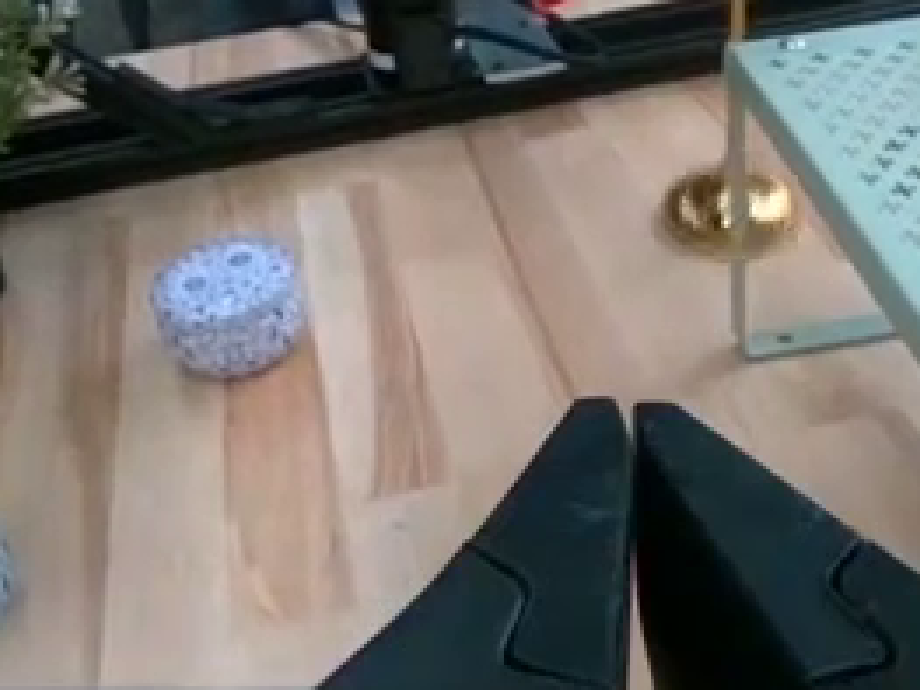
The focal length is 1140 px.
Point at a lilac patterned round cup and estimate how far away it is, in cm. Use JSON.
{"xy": [222, 295], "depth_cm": 48.2}
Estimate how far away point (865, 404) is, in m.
0.452
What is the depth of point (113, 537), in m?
0.425
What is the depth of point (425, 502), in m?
0.428
